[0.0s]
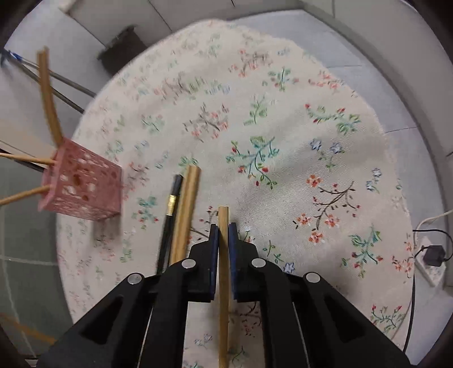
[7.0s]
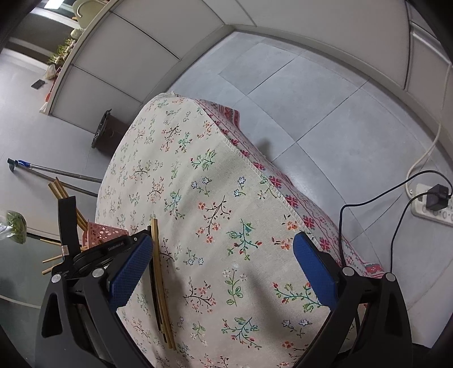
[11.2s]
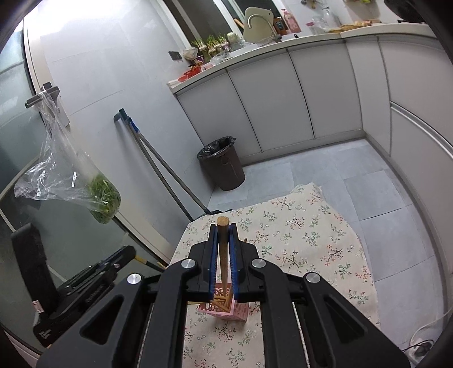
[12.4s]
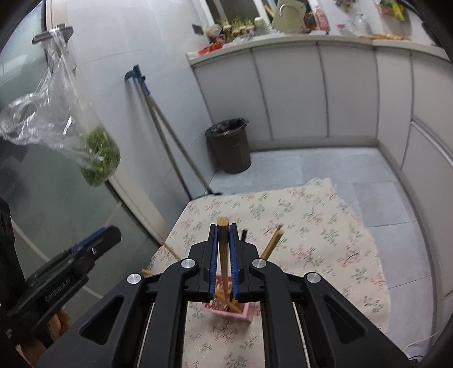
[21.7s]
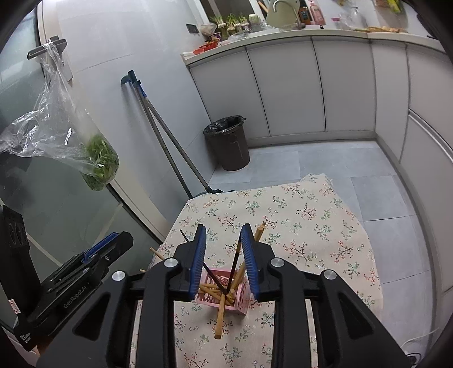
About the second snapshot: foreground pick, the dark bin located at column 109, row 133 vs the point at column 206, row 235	the point at column 206, row 235
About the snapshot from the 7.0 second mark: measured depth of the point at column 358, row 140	34.7 centimeters
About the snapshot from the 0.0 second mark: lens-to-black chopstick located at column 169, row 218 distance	16.4 centimeters
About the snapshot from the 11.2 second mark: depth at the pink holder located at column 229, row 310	29.1 centimeters
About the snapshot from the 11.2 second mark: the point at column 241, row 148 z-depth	128.6 centimeters
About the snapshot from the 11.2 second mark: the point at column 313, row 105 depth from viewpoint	94.1 centimeters
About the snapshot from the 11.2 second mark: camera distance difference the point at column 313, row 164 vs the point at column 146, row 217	32.9 centimeters
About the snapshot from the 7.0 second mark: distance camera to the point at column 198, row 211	23.3 centimeters
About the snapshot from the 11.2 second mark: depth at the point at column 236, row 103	106.3 centimeters
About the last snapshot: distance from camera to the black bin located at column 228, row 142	102.8 centimeters
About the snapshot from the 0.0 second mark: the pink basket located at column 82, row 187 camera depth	14.9 centimeters
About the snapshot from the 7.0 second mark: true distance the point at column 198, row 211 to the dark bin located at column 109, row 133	101.1 centimeters
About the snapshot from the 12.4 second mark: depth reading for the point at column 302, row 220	42.5 centimeters
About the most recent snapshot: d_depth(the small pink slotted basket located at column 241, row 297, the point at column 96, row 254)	15.5 centimeters
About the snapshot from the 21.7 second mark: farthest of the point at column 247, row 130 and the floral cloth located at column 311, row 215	the point at column 247, row 130
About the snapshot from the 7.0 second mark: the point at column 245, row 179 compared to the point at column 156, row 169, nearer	the point at column 245, row 179
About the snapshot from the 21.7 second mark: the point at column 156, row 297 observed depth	6.1 centimeters
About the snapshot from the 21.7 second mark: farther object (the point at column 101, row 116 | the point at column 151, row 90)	the point at column 151, row 90
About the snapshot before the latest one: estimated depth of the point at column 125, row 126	55.2 centimeters
